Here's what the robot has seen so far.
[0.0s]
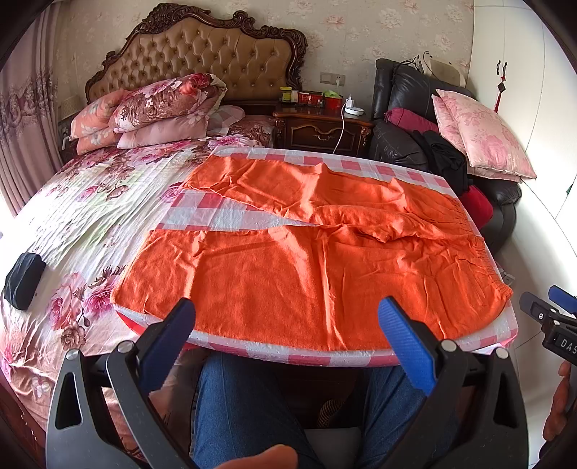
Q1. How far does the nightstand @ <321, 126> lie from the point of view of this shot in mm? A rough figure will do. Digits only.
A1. 1104

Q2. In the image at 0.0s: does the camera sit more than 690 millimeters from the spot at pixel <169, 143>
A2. yes

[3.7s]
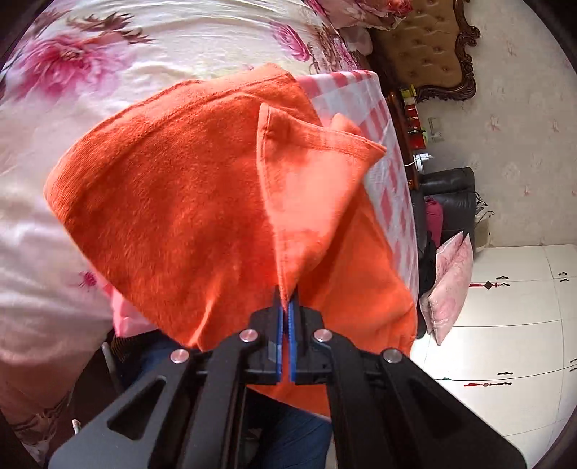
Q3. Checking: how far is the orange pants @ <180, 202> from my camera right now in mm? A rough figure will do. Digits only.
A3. 90

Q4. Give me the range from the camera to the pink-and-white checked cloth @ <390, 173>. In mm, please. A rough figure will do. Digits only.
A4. 363

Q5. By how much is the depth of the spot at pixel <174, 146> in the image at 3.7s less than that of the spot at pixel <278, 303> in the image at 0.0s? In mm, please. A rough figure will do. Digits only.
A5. 216

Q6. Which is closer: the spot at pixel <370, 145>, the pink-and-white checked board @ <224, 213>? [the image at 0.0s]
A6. pink-and-white checked board @ <224, 213>

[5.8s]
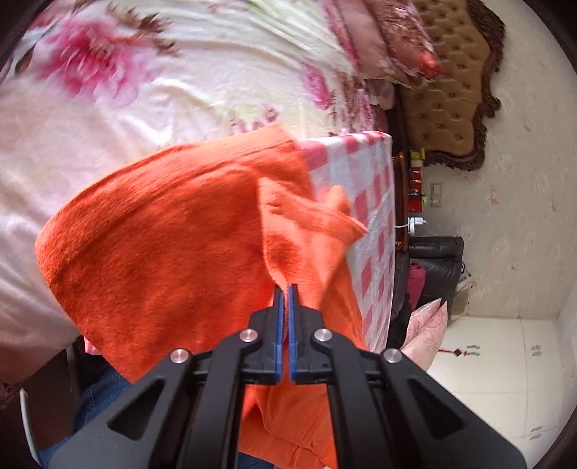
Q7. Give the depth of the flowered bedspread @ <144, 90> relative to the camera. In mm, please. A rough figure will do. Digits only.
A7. 149

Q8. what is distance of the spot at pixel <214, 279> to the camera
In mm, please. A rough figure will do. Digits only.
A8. 112

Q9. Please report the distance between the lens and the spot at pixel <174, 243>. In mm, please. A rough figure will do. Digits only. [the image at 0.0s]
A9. 373

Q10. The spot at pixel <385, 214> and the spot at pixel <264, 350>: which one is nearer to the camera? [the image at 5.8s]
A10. spot at pixel <264, 350>

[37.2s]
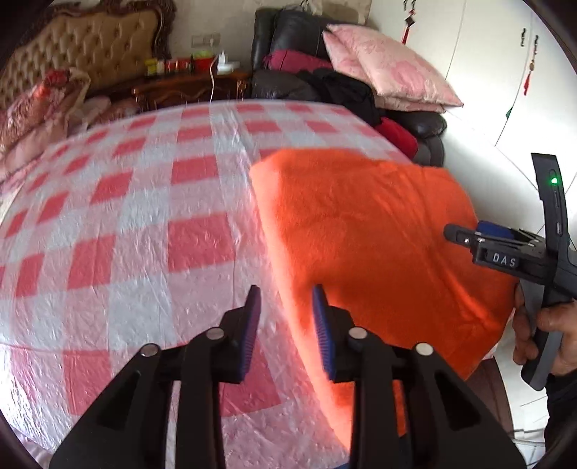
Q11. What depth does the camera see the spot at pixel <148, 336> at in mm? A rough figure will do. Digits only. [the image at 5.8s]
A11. 81

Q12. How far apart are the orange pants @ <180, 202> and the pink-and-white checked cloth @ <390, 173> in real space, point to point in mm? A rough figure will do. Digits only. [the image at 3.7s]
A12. 374

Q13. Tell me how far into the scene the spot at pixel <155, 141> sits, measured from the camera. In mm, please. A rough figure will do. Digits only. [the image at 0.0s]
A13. 1014

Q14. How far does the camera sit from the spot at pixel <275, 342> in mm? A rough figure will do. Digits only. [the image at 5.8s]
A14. 75

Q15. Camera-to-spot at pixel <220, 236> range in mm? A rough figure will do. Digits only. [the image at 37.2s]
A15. 186

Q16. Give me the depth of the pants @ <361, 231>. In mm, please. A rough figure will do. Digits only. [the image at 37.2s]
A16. 168

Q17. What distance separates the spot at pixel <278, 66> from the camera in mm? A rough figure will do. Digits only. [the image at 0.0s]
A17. 1143

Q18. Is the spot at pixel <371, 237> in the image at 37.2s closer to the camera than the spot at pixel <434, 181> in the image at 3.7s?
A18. yes

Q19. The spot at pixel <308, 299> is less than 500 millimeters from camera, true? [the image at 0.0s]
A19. yes

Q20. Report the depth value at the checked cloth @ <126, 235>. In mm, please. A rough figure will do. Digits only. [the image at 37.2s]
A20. 168

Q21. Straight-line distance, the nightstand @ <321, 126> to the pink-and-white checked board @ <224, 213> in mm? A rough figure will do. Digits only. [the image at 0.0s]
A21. 931

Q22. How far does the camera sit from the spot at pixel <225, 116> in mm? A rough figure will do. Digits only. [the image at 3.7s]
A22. 101

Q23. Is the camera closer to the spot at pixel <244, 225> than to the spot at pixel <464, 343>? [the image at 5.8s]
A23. yes

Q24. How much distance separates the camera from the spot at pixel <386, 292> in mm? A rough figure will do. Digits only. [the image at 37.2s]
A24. 142

